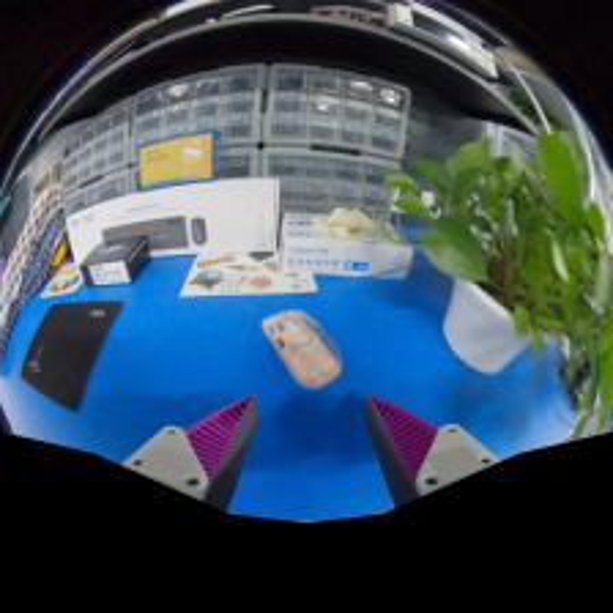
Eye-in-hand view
Seen from the camera, the point at column 466, row 217 lies at a depth of 8.8 inches.
Between the point at column 168, row 379 and the point at column 233, row 253, the more distant from the lens is the point at column 233, row 253.
The point at column 466, row 217 and the point at column 354, row 433 are 10.6 inches apart.
The point at column 400, row 277 has a depth from the camera of 16.1 inches.
